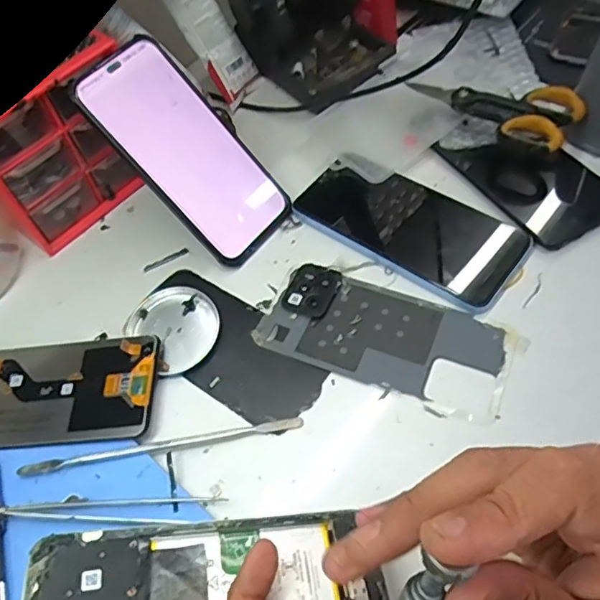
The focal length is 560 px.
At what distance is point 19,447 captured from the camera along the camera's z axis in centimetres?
34.4

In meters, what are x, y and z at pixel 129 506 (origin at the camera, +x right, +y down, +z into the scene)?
(-0.095, 0.115, 0.315)

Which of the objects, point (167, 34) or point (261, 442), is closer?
point (261, 442)

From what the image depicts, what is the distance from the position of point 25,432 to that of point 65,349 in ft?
0.20

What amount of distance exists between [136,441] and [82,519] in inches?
2.05

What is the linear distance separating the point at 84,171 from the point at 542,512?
1.303 feet

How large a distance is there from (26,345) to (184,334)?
4.46 inches

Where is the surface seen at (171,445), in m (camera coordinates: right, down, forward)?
(-0.077, 0.088, 0.340)

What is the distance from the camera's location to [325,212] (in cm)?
67.1

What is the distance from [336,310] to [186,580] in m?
0.20

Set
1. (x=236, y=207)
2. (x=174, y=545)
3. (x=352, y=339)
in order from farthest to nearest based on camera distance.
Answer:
1. (x=236, y=207)
2. (x=352, y=339)
3. (x=174, y=545)

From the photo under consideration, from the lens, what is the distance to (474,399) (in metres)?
0.35

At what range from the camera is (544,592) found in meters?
0.20

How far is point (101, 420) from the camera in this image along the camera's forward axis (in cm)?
34.9

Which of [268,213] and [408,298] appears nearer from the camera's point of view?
[408,298]

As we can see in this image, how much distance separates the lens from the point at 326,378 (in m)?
0.36

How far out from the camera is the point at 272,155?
18.97 inches

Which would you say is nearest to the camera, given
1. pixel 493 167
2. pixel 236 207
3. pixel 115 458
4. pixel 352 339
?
pixel 115 458

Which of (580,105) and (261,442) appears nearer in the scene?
(261,442)

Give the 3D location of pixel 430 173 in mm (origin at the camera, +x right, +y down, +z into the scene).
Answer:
(105, -102, 454)

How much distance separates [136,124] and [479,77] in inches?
11.98

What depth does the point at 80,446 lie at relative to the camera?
1.125ft

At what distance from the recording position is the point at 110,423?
34.7 centimetres
